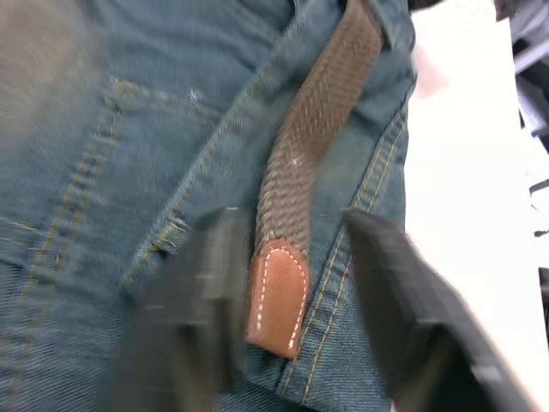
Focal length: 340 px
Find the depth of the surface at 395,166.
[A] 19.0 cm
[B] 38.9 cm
A
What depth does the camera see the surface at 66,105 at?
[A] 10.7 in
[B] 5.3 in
B
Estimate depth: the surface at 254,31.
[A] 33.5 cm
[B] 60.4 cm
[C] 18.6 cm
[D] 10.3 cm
C
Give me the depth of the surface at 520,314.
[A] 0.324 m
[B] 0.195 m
B
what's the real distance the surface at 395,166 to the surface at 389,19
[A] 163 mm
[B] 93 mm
B
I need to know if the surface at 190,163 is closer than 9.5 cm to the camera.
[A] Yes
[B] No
B
